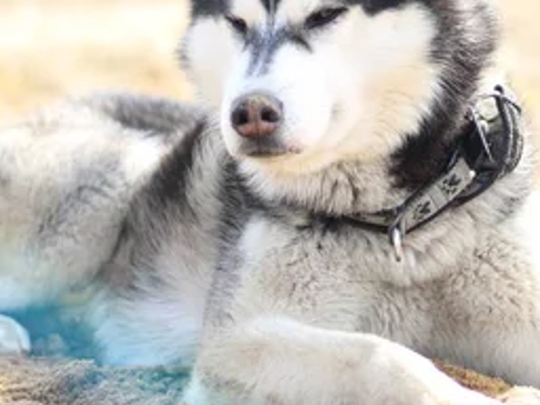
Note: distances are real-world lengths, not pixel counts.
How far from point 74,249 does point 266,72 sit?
5.07 ft

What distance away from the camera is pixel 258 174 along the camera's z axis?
3637mm

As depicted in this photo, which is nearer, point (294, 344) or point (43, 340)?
point (294, 344)

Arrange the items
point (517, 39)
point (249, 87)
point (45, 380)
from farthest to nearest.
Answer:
point (517, 39)
point (45, 380)
point (249, 87)

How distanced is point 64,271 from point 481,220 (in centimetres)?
162

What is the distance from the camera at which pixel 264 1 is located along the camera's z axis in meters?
3.41

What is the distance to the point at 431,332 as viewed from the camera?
3.59 metres

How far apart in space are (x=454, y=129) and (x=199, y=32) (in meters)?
0.80

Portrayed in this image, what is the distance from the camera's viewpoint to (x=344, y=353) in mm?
3171

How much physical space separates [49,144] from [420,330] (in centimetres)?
177

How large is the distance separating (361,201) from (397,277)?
224mm

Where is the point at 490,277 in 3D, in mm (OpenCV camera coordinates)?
(597, 202, 3503)

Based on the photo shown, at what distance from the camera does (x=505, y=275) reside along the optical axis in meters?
3.51

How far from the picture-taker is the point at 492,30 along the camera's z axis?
12.0 ft

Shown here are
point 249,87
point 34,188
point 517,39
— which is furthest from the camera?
point 517,39

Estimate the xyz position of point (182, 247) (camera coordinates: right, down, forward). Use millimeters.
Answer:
(-280, 145, 4138)

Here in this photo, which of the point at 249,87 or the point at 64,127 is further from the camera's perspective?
the point at 64,127

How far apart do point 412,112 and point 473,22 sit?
0.36m

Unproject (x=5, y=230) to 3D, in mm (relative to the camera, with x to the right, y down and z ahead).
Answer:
(-932, 100, 4546)

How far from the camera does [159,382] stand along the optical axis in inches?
147

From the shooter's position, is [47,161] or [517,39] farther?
[517,39]

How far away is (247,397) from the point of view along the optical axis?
3.32 m

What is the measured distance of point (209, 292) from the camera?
146 inches
